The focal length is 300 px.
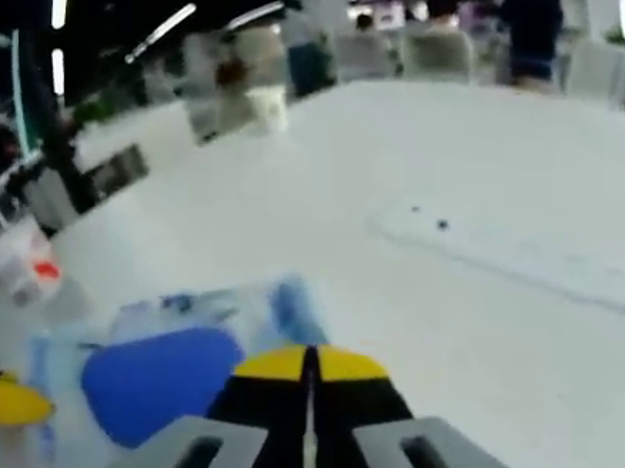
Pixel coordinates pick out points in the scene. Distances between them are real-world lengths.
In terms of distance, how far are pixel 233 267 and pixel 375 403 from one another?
0.197 meters

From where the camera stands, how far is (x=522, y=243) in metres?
0.195

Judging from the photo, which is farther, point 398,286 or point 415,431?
point 398,286

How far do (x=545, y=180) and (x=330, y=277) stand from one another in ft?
0.827

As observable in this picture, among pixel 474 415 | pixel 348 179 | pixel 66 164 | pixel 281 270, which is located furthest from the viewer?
pixel 66 164

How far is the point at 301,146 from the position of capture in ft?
1.483

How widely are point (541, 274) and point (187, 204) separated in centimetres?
38.8

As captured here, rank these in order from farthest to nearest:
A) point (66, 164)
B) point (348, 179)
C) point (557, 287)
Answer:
1. point (66, 164)
2. point (348, 179)
3. point (557, 287)

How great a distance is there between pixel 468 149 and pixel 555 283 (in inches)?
9.09

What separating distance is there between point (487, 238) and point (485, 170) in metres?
0.120

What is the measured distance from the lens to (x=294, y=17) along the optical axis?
267.3 centimetres

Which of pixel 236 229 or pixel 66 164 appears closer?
pixel 236 229

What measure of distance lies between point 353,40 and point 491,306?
8.872 ft

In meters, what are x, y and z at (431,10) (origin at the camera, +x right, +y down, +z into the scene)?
(0.835, -1.513, 1.542)

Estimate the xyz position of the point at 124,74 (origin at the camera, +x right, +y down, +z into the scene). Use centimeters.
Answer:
(-294.4, -243.8, 358.1)

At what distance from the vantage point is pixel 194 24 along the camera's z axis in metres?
3.785

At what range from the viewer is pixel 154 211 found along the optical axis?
1.238 ft

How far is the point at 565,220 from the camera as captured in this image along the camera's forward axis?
0.648ft

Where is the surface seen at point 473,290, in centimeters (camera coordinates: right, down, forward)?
(10.5, 3.9, 17.7)

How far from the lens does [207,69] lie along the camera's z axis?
4263 mm

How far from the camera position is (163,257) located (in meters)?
0.282

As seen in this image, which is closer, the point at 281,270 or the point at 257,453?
the point at 257,453

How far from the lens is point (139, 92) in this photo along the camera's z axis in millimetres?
3823
